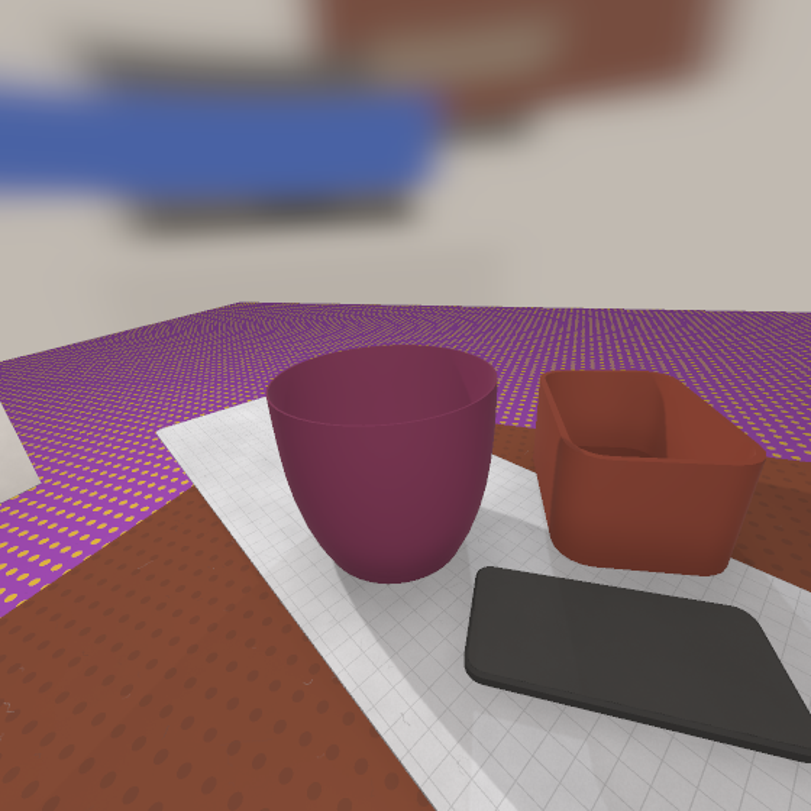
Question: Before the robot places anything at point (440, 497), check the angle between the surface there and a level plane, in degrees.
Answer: roughly 86 deg

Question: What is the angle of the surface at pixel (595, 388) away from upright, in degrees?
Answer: roughly 0 deg

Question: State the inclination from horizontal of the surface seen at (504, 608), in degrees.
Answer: roughly 0 deg

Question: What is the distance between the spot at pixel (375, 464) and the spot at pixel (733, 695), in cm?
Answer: roughly 19cm

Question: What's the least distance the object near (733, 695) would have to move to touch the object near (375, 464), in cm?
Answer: roughly 2cm

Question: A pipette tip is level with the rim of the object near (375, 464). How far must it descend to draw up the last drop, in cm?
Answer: roughly 11cm

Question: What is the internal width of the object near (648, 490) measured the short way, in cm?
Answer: roughly 10cm

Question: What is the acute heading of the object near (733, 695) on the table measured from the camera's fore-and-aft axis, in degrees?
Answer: roughly 73 deg

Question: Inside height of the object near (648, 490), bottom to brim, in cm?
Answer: roughly 7cm

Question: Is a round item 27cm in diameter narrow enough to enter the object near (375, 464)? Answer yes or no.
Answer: no

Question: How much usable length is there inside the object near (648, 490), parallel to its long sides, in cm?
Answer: roughly 14cm

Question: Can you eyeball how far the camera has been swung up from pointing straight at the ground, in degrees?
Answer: roughly 66 deg

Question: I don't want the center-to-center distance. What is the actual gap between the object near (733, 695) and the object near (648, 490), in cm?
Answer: roughly 2cm

